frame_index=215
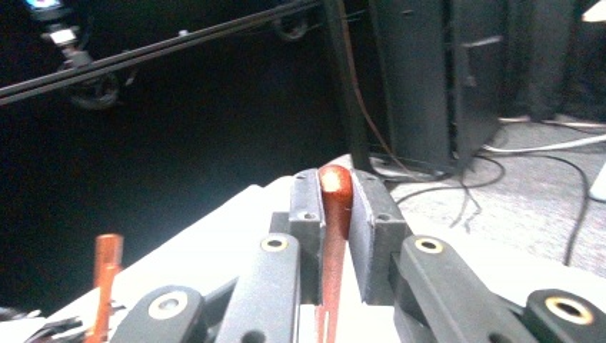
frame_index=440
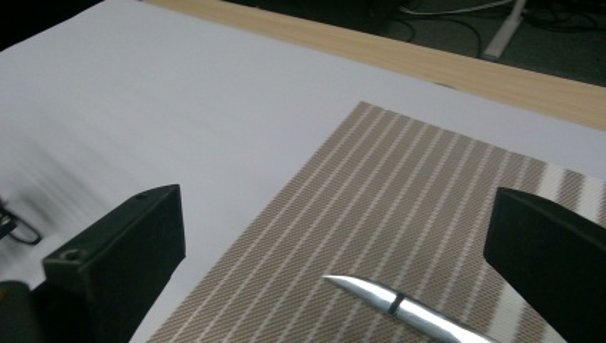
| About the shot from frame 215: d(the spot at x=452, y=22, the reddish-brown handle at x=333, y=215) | 1.40 metres. |
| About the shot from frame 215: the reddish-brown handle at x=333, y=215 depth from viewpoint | 0.10 metres. |
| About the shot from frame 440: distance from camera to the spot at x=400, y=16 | 1.73 metres. |
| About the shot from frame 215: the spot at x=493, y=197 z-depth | 1.45 metres. |
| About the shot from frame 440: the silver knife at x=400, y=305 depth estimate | 0.17 metres. |
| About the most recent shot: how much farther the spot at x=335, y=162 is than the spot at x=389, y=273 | 0.06 metres. |
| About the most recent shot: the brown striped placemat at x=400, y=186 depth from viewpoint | 0.23 metres. |
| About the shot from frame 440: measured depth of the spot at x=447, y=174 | 0.23 metres. |
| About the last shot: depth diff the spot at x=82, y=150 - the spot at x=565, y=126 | 0.04 metres. |
